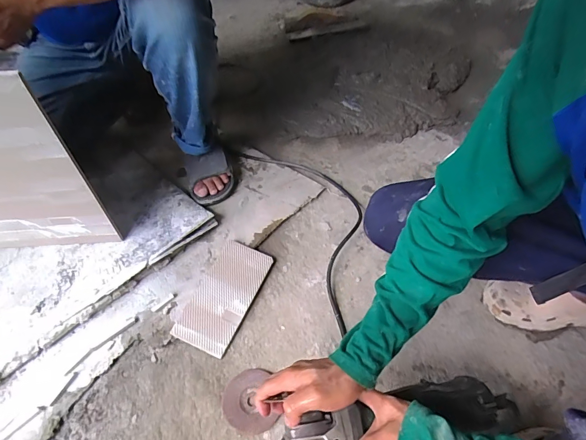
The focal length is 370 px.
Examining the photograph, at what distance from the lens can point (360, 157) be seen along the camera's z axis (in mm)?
996

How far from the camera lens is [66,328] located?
678 millimetres

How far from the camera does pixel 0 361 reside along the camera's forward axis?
639 mm

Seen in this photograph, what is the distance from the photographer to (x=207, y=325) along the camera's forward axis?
0.687 m

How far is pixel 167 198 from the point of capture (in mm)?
872

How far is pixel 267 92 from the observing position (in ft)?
3.874

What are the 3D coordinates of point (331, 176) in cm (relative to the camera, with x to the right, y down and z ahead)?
(9.7, -11.1, 94.7)

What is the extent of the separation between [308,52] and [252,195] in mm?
672

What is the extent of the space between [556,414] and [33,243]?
1014 millimetres

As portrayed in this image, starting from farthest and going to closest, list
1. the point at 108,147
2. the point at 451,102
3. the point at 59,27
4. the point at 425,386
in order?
1. the point at 451,102
2. the point at 108,147
3. the point at 59,27
4. the point at 425,386

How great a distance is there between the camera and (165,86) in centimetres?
71.2

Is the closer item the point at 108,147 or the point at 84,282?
the point at 84,282

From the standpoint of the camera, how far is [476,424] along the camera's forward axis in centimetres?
46.2

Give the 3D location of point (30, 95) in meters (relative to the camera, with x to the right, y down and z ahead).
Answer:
(-0.370, -0.176, 0.523)

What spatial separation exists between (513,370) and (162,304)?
63.8 cm

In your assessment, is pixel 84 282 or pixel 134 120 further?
pixel 134 120

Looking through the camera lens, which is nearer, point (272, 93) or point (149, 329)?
point (149, 329)

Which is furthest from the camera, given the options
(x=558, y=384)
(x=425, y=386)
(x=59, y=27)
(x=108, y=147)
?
(x=108, y=147)

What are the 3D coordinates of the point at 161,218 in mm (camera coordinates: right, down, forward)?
(-296, -4, 837)

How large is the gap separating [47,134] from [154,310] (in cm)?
35.2

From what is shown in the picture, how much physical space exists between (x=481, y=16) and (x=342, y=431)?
1.741m

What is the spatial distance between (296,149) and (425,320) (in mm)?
689

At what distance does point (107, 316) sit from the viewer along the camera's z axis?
71.4 centimetres
